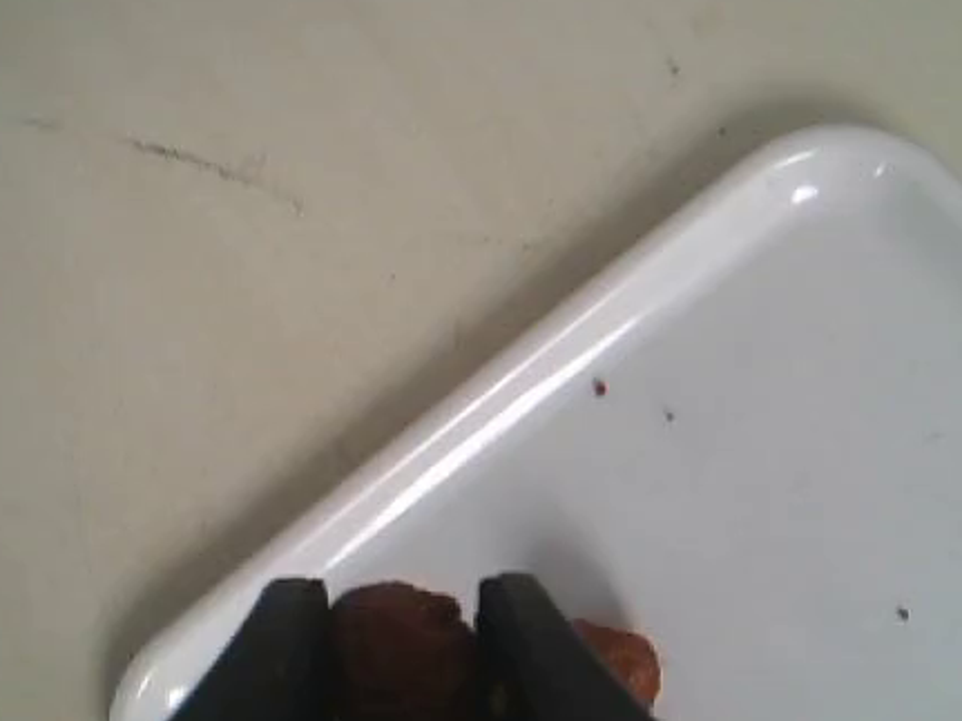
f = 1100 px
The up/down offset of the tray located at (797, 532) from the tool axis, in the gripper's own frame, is 6.0 centimetres down.
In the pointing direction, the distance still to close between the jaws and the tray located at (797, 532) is 13.3 centimetres.
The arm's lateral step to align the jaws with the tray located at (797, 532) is 9.8 centimetres to the right.
